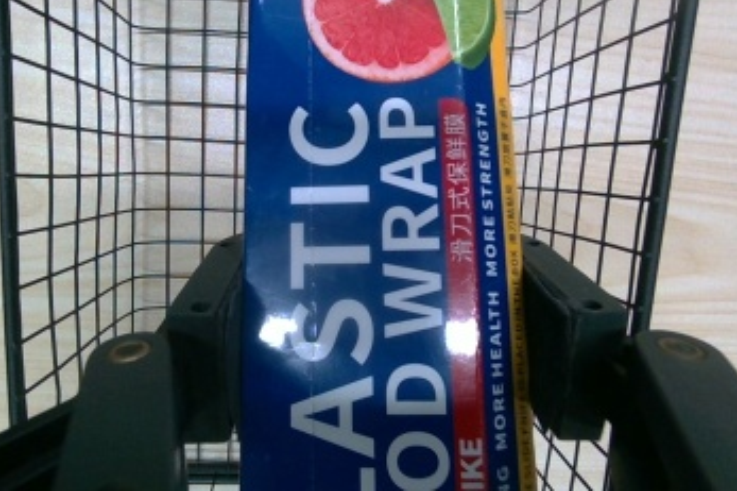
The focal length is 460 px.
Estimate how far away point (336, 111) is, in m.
0.074
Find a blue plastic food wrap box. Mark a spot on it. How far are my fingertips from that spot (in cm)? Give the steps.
Where the fingertips would meet: pixel (370, 266), depth ≈ 11.4 cm
Blue plastic food wrap box: pixel (374, 245), depth ≈ 7.1 cm
Forward = object depth - fingertip depth = 7.1 - 11.4 = -4.3 cm
Right of the fingertips ≈ -0.3 cm
Down from the fingertips ≈ -0.6 cm
Straight-line distance = √(forward² + right² + down²) = √((-4.3)² + (-0.3)² + (-0.6)²) = 4.4 cm
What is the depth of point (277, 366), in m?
0.070
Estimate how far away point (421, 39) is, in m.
0.076
